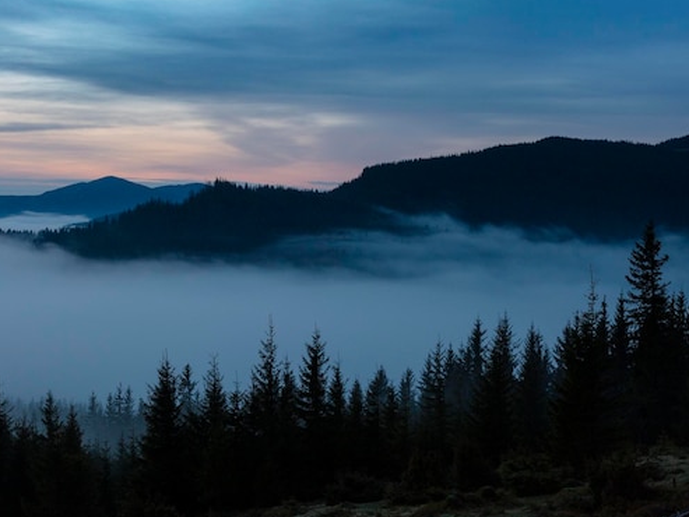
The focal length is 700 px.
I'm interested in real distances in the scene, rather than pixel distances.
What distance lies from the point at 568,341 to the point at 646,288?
69.6 ft

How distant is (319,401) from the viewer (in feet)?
134

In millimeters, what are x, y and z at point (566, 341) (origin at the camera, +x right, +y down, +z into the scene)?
(10151, 3816, 32430)

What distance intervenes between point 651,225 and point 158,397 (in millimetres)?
37705

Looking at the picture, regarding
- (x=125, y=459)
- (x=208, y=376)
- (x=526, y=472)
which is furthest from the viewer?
(x=125, y=459)

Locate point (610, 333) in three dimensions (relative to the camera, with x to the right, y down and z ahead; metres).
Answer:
(21.78, 6.16, 58.34)

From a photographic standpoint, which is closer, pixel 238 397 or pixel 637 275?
pixel 238 397

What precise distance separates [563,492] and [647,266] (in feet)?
107

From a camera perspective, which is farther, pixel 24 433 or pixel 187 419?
pixel 24 433

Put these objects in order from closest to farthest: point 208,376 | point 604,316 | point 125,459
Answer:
point 208,376 → point 604,316 → point 125,459

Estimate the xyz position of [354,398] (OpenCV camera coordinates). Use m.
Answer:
(0.60, 8.90, 44.43)

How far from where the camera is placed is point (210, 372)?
141ft

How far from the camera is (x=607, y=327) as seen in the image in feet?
188

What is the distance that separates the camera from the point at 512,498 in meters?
22.2

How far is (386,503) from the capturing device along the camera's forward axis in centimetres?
2479

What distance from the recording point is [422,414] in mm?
70674

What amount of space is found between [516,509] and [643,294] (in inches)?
1337

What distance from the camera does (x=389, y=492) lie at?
25.7 m

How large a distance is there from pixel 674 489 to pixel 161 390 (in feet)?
90.3

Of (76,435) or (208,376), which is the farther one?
(208,376)

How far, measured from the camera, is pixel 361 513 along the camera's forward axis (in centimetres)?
2345

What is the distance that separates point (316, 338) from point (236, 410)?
7.67 metres

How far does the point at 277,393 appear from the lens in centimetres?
4335
